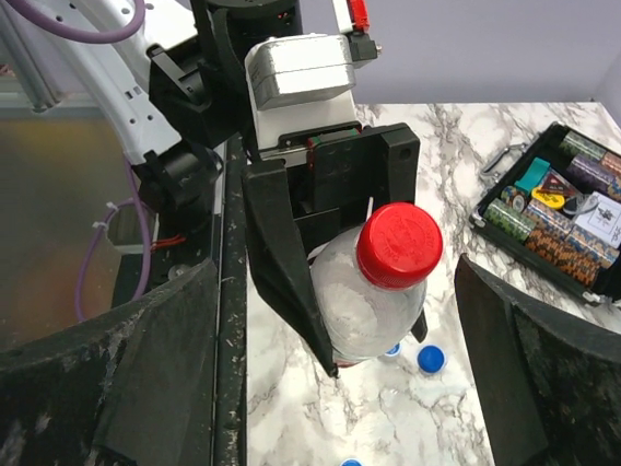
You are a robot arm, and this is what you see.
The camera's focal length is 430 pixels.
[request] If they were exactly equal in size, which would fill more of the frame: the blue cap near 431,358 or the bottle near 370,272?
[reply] the bottle
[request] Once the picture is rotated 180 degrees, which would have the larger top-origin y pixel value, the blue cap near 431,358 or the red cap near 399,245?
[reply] the red cap
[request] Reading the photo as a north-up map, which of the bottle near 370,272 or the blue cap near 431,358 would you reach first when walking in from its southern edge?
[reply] the blue cap
